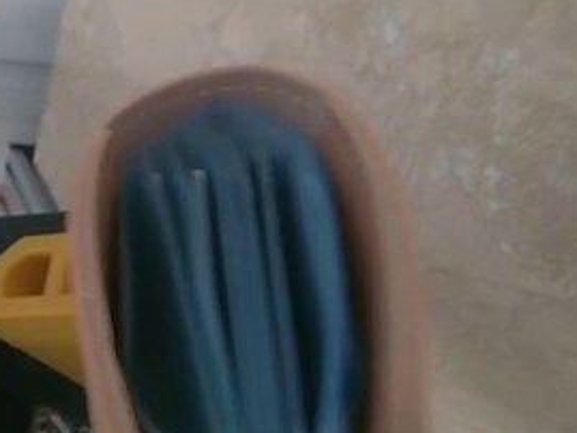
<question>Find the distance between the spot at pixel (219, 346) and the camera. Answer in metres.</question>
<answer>0.095 m</answer>
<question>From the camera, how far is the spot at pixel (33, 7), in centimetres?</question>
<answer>61.6 cm</answer>
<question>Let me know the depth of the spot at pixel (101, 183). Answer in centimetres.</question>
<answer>10.7 cm</answer>
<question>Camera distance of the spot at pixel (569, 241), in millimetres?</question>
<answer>221 mm</answer>
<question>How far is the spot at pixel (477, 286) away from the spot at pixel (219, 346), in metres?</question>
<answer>0.165 m</answer>
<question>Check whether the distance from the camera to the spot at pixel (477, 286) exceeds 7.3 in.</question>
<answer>yes</answer>
